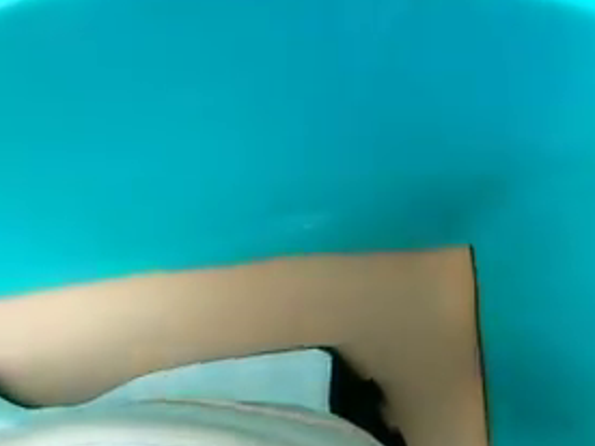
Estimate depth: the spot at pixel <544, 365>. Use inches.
4.5 inches.
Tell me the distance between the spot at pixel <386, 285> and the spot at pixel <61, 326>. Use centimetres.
12.5 centimetres.
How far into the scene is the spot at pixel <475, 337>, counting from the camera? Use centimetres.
15.9 centimetres.
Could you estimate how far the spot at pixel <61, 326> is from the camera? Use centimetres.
15.4 centimetres.
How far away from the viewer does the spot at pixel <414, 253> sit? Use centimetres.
16.7 centimetres.
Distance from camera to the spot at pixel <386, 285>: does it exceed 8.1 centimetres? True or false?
True.
